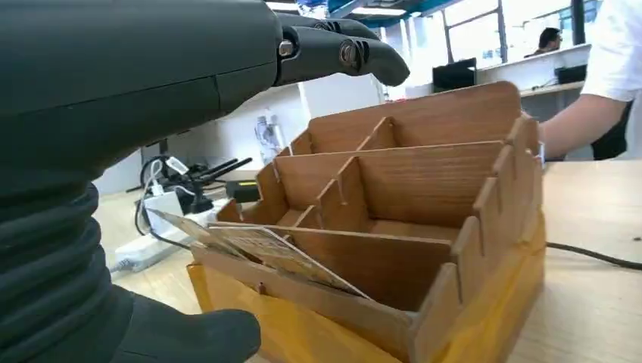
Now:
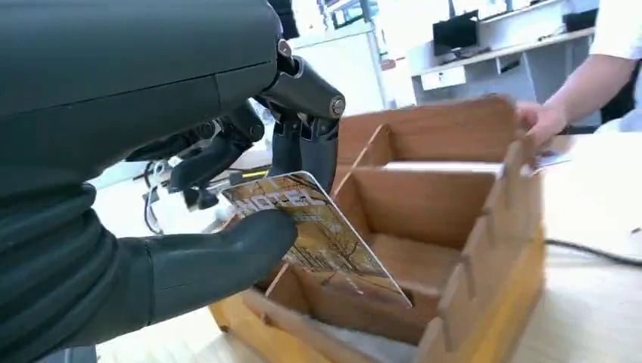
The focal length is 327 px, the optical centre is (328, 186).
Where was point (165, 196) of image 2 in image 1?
[160, 193]
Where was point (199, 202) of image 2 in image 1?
[193, 205]
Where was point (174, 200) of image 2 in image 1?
[170, 194]
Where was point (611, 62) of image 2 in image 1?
[601, 102]
